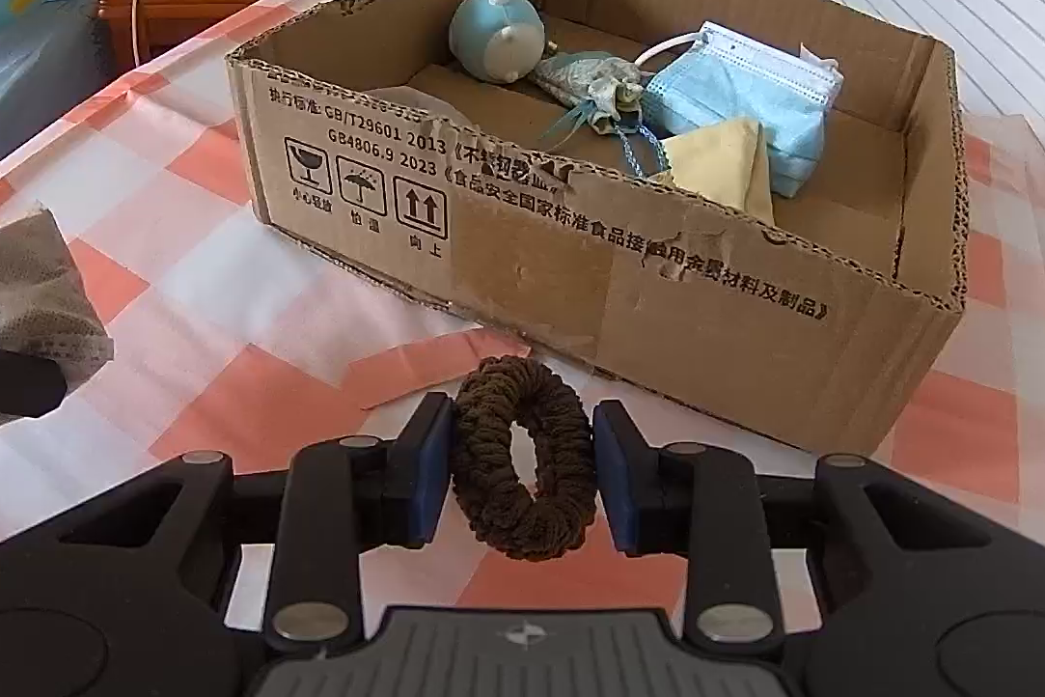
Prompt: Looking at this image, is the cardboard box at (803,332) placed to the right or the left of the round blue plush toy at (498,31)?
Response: right

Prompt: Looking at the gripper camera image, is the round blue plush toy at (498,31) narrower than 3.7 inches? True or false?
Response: true

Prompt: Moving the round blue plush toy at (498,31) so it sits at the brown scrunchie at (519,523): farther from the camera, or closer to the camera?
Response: closer

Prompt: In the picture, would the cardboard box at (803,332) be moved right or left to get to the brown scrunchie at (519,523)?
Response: left

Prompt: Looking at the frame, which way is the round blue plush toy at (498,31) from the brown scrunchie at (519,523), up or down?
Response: up

